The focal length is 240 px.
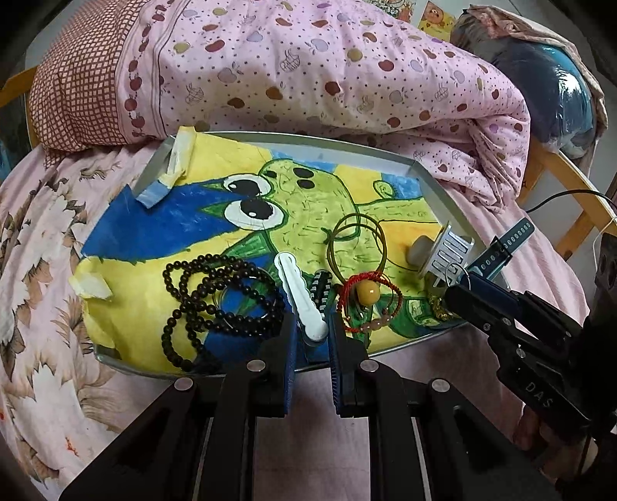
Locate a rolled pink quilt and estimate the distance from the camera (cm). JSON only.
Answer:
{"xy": [309, 69], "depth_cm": 18.9}

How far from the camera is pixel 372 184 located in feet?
0.940

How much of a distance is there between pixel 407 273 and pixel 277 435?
17.2cm

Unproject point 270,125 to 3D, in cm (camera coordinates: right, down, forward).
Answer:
(-4.8, -16.3, 25.3)

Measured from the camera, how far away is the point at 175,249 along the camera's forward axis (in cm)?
16.1

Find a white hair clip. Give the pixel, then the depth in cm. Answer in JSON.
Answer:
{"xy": [300, 297], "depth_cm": 12.7}

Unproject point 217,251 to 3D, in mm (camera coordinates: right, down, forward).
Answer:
(-71, -6, 173)

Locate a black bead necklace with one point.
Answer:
(219, 297)

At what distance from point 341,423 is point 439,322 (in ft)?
0.382

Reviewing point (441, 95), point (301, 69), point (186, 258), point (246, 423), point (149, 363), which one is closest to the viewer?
point (246, 423)

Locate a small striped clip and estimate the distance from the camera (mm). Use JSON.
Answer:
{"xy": [320, 289], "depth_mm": 171}

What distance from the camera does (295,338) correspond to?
0.335 feet

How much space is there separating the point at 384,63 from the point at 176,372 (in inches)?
13.31

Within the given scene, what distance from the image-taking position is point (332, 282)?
18.1 centimetres

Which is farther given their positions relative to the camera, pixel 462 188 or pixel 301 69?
pixel 462 188

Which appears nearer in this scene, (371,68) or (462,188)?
(371,68)

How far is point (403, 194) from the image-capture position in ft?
0.970

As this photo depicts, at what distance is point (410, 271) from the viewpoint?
0.686 ft

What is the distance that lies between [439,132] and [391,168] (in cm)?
14.6

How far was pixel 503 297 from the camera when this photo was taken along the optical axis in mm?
130

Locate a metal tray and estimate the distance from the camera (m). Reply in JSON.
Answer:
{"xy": [289, 137], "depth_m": 0.260}

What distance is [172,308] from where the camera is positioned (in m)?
0.134
